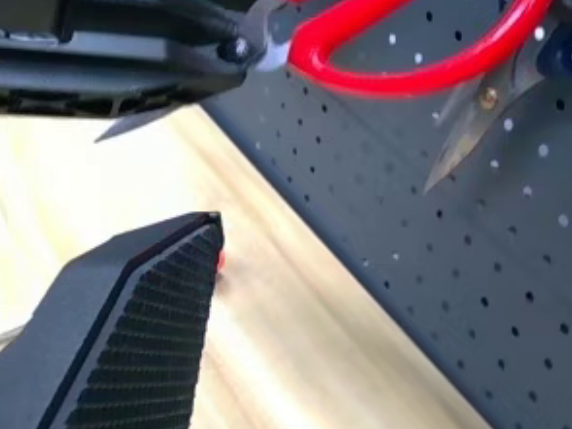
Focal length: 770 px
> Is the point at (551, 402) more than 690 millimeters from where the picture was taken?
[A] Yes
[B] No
[B]
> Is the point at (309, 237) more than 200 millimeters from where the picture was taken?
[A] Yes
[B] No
[A]
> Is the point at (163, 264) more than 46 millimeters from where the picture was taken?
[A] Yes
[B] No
[A]
